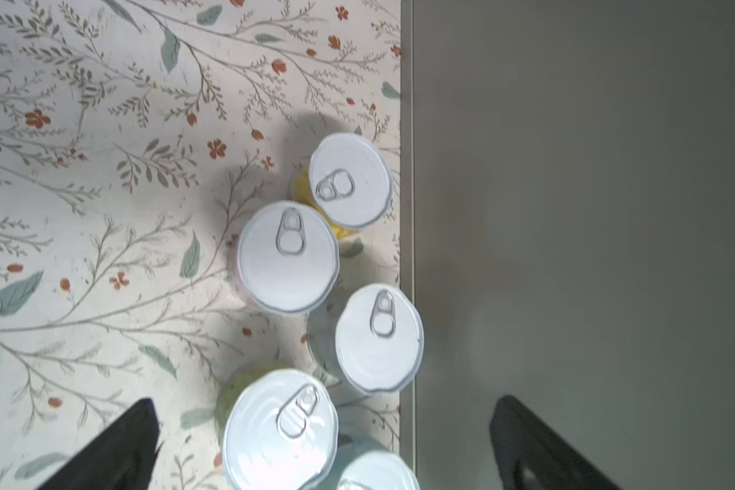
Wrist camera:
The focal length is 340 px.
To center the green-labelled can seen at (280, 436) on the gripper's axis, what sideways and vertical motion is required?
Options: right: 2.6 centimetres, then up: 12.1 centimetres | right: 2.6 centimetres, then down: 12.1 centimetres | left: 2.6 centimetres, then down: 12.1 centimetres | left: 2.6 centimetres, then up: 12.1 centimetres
left: 2.6 centimetres, then down: 12.1 centimetres
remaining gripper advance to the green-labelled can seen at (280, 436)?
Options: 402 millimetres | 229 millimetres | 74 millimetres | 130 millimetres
74 millimetres
